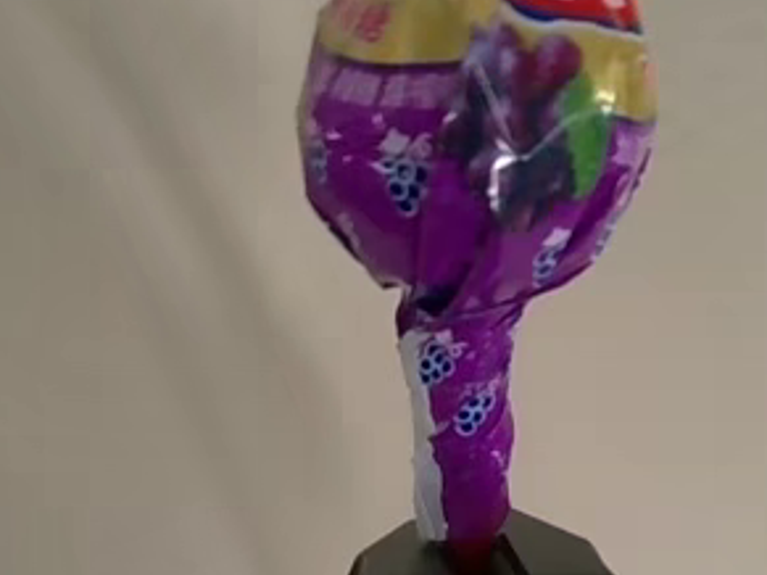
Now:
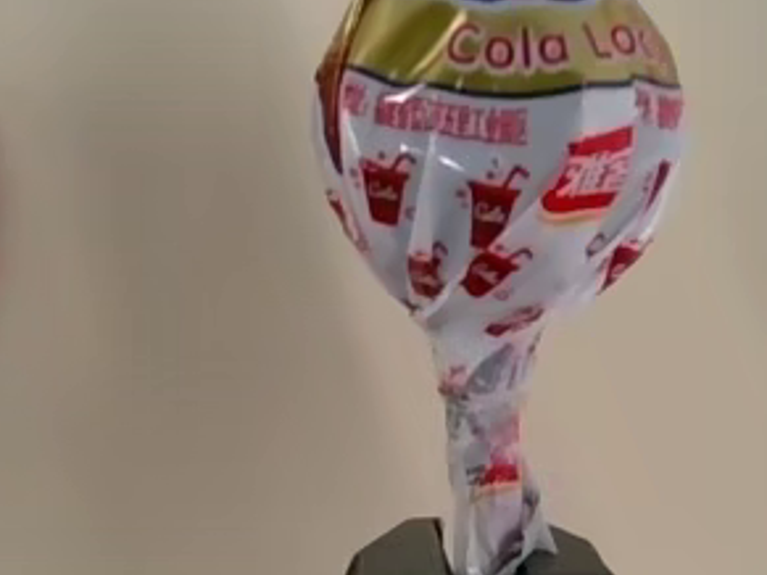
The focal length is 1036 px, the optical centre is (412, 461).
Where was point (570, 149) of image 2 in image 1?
moved
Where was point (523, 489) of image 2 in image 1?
moved
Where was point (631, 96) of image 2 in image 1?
moved
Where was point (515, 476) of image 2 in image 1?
moved
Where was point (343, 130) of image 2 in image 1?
moved
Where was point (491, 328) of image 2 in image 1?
moved
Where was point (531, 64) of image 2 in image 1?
moved
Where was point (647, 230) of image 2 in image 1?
moved
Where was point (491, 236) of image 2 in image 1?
moved
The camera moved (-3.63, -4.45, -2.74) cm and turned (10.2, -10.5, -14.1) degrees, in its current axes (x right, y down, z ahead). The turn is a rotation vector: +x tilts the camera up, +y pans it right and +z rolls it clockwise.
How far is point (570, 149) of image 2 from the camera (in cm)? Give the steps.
Same point in image 1: it moved, so can't triangulate
Depth ≈ 8.3 cm
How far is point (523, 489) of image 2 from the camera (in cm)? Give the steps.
Same point in image 1: it moved, so can't triangulate
Depth ≈ 8.6 cm
